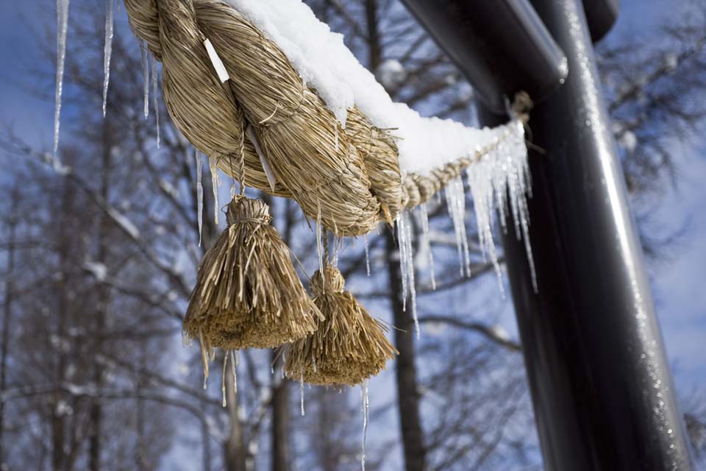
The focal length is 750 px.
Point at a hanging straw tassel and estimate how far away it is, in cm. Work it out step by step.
Pixel: (248, 287)
Endpoints: (247, 347), (248, 199)
Size in pixels = √((248 - 247)² + (347 - 199)²) = 148 px
Actual size ≈ 30.0 cm
Depth = focal length × actual size / size in pixels = 750 × 30.0 / 148 = 152.0 cm
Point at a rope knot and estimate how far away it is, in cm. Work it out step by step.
Pixel: (248, 211)
Endpoints: (228, 209), (269, 213)
Size in pixels = √((269 - 228)² + (213 - 209)²) = 41 px
Actual size ≈ 8.8 cm
Depth = focal length × actual size / size in pixels = 750 × 8.8 / 41 = 161.0 cm
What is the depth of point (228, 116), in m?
1.57
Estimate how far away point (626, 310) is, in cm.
218.8
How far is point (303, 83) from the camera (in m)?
1.62
